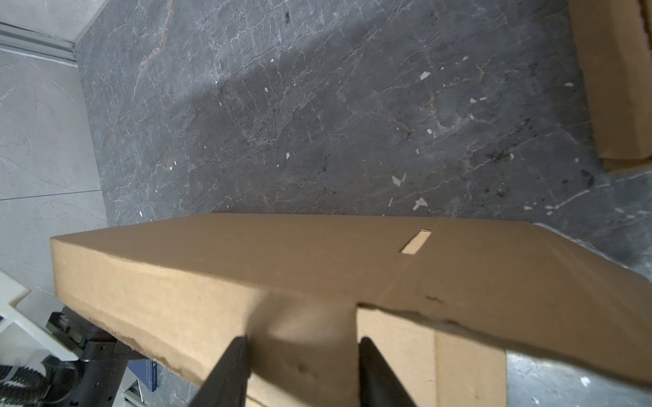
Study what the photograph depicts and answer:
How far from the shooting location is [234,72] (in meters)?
0.288

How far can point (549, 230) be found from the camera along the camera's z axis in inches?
7.01

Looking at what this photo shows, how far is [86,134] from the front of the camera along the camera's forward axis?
55.0 centimetres

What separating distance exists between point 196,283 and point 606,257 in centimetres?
22.7

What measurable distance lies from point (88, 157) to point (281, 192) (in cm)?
56.7

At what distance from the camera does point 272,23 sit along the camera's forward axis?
0.839 feet

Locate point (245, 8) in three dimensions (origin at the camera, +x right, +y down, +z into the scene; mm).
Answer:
(-86, -193, 268)

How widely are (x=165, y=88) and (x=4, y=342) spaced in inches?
12.02

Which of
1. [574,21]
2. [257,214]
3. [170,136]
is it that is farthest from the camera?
[170,136]

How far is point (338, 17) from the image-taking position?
225 mm

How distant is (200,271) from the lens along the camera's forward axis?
106 mm

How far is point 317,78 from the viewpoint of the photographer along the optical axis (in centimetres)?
24.2

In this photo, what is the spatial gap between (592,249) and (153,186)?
19.47 inches

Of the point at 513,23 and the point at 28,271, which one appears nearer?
the point at 513,23

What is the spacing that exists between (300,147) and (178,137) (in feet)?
0.676

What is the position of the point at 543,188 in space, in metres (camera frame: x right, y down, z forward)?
(0.136, -0.009, 0.182)

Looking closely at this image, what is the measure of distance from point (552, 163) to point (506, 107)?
42 millimetres

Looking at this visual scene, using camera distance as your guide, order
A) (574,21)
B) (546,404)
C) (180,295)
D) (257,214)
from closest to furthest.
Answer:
(180,295), (574,21), (546,404), (257,214)

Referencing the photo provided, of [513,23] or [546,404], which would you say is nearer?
[513,23]

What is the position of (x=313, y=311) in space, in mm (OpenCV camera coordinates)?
(-4, 29, 78)

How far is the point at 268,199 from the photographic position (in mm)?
291

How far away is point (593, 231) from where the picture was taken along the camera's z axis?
0.573 feet
